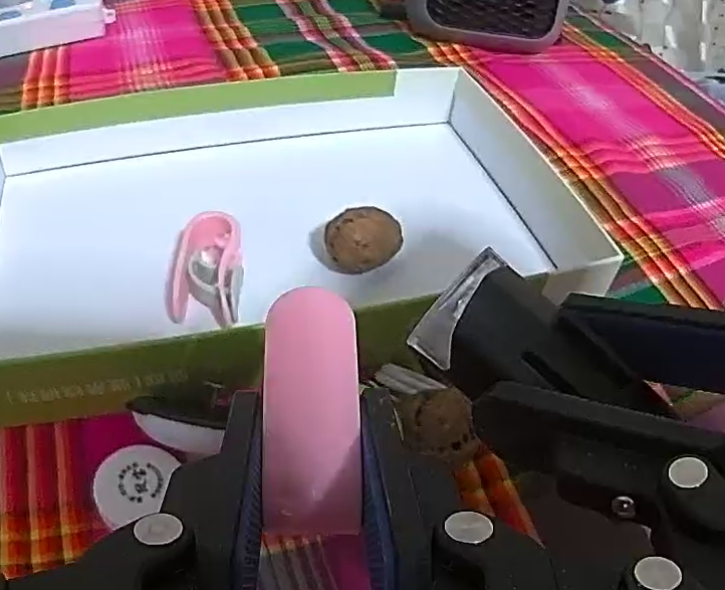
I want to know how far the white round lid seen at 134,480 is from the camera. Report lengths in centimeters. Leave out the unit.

15.7

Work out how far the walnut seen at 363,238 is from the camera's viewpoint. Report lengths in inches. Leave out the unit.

9.0

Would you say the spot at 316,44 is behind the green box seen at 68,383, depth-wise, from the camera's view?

Yes

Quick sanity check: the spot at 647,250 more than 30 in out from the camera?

No

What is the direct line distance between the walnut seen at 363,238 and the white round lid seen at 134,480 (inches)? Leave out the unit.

4.7

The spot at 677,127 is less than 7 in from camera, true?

No

